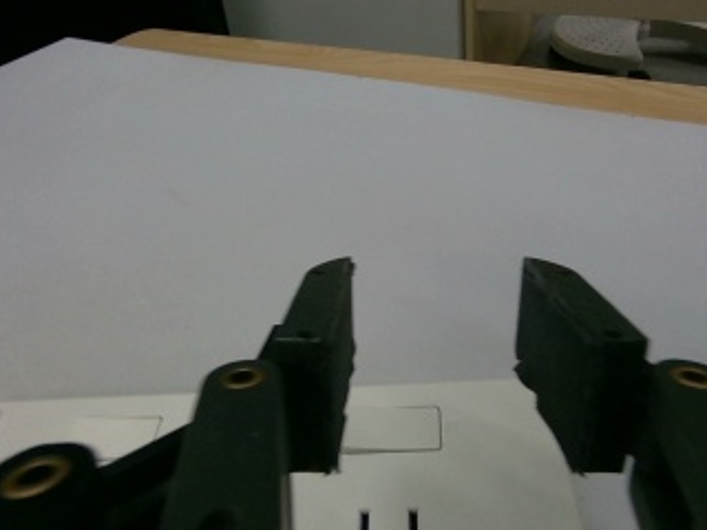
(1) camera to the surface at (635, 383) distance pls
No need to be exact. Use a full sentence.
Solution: The depth of the surface at (635, 383) is 3 in.
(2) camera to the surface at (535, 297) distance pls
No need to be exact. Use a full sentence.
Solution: The depth of the surface at (535, 297) is 3 in.
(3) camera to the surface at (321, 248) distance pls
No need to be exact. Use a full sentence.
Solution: The depth of the surface at (321, 248) is 9 in.
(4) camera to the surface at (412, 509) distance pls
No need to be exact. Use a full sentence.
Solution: The depth of the surface at (412, 509) is 5 in.
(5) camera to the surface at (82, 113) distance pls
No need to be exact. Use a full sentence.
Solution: The depth of the surface at (82, 113) is 16 in.
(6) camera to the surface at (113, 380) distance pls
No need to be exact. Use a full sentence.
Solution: The depth of the surface at (113, 380) is 8 in.
